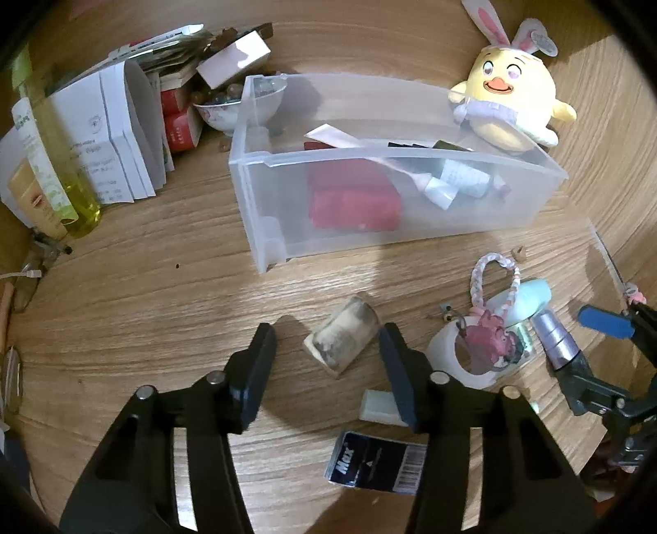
- Width of the small smudged jar at pixel (343, 339) greater than 44 millimeters?
- No
- Which one is deeper in the image, the wooden desk at pixel (144, 296) or the barcode packet at pixel (378, 460)? Tell me briefly.
- The wooden desk, I'd say.
- ok so the red pouch at pixel (353, 201) and the white block at pixel (378, 405), which one is further away from the camera in this shot
Tell me briefly.
- The red pouch lies farther out.
- Estimate the camera's range to the yellow chick plush at pixel (509, 103). Tell me briefly.
- It's roughly 218 millimeters from the lens.
